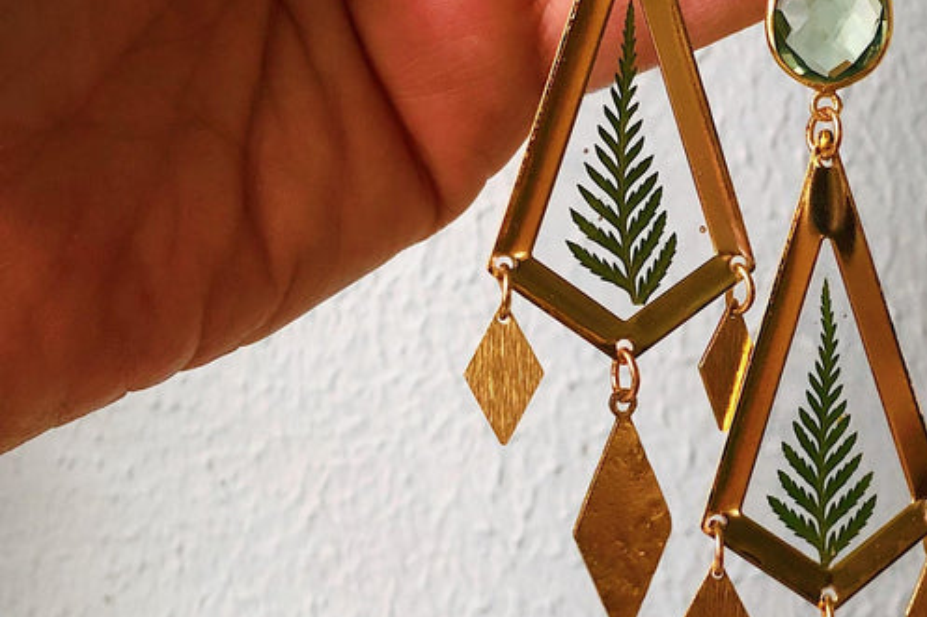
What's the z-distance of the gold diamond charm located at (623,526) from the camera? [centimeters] 31.2
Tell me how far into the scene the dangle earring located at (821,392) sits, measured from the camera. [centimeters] 31.8
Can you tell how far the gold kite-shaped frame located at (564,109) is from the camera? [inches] 12.5
